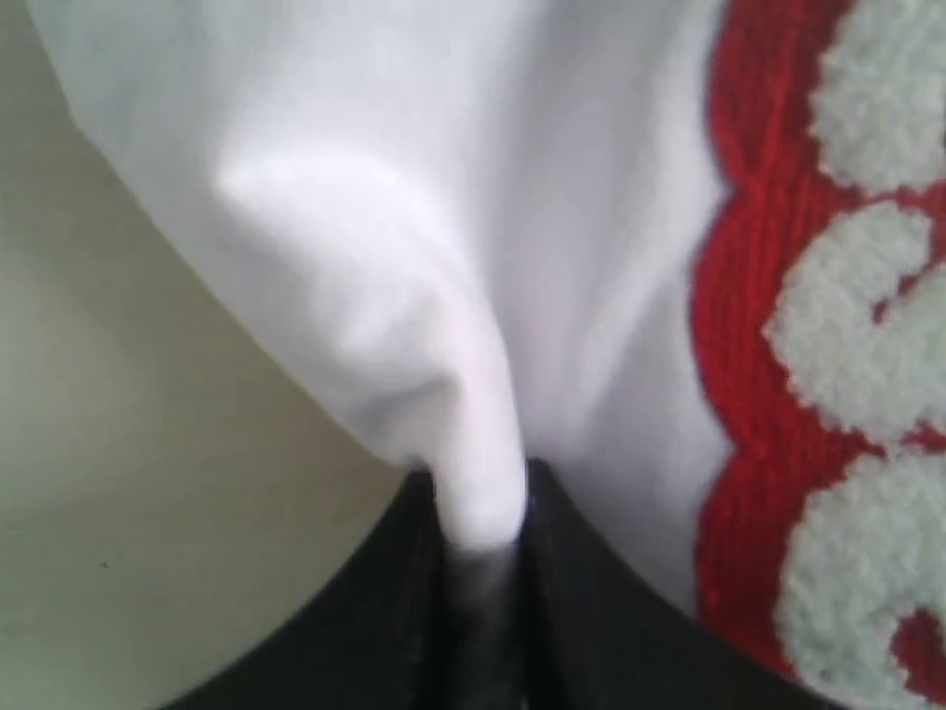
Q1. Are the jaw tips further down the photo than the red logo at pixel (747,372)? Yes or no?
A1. Yes

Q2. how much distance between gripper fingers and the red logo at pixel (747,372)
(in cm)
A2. 4.8

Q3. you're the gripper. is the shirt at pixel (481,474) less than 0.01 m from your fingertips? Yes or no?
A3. No

